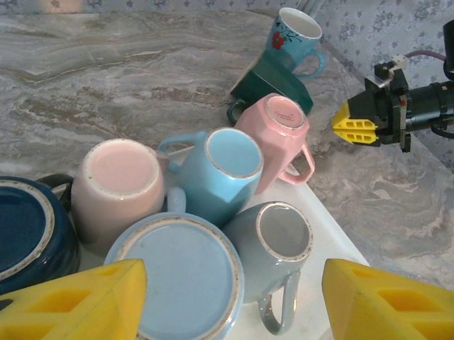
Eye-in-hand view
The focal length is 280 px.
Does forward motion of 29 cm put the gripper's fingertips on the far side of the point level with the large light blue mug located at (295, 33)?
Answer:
No
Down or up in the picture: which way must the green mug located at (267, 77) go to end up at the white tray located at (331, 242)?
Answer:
Down
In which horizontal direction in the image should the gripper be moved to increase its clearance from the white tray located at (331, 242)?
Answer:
Left
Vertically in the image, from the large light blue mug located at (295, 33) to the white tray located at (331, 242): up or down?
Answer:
Down
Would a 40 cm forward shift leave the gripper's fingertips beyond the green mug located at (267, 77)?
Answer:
Yes
